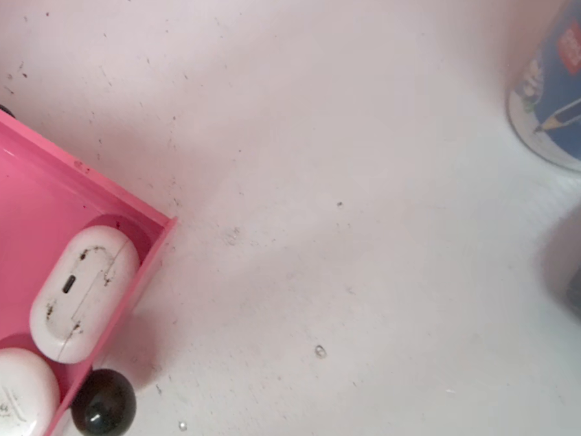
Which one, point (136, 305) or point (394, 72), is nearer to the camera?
point (136, 305)

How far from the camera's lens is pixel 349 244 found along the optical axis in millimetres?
250

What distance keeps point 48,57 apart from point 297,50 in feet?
0.613

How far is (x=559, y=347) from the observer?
0.233 metres

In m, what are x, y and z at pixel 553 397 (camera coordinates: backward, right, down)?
(-0.227, 0.103, 0.071)

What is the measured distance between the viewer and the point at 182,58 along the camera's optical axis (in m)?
0.295

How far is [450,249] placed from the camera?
24.9 centimetres

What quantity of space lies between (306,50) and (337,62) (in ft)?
0.067

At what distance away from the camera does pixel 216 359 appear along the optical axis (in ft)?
0.754

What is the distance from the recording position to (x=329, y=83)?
0.927ft

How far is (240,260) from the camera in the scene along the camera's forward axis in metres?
0.247

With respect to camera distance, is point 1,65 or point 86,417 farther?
point 1,65

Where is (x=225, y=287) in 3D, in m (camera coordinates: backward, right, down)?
(-0.243, -0.037, 0.036)

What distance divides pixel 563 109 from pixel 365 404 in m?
0.144

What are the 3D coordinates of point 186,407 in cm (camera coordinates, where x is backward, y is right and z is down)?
(-22.2, -5.4, 9.3)

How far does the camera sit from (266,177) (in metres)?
0.264

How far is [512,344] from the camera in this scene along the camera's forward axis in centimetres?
23.4

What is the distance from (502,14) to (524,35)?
0.055 ft

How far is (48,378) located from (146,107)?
0.573 feet

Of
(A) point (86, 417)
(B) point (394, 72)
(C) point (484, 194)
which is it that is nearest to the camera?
(A) point (86, 417)

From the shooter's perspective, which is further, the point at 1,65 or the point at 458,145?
the point at 1,65

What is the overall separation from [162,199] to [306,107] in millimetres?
99

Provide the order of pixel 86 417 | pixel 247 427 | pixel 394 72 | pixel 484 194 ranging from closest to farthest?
pixel 86 417, pixel 247 427, pixel 484 194, pixel 394 72
